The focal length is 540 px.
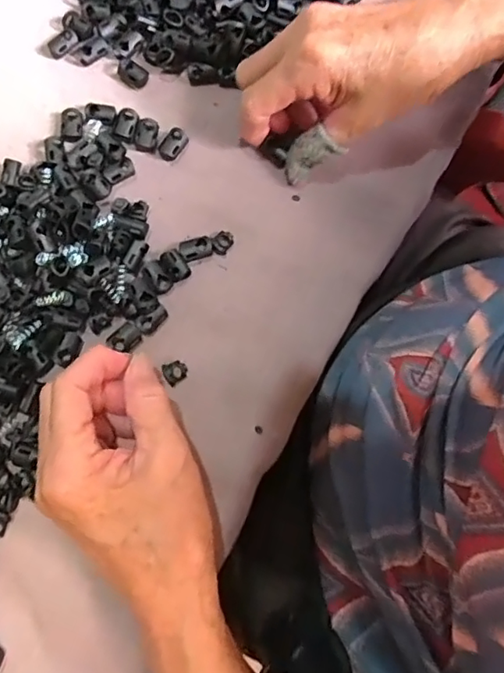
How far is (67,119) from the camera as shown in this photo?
1.062 feet

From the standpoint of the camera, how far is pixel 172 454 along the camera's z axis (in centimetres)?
25.4

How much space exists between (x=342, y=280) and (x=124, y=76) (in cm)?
19.3

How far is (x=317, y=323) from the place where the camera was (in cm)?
33.4

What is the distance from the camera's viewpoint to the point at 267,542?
1.326ft

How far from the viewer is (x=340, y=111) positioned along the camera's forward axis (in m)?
0.289

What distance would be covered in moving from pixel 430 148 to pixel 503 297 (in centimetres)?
10.7

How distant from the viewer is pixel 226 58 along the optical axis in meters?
0.334

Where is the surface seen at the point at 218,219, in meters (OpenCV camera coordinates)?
(-0.023, -0.079, 0.335)

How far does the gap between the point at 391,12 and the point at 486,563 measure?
259mm

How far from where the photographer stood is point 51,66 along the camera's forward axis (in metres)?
0.329

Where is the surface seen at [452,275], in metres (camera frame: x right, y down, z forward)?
(0.138, -0.050, 0.394)

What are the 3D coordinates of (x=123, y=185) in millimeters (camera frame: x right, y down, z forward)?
(-83, -100, 327)

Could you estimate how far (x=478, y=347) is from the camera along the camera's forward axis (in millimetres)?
315

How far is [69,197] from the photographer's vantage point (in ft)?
1.015

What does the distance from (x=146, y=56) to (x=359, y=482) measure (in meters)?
0.300

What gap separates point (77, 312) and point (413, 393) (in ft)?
0.637
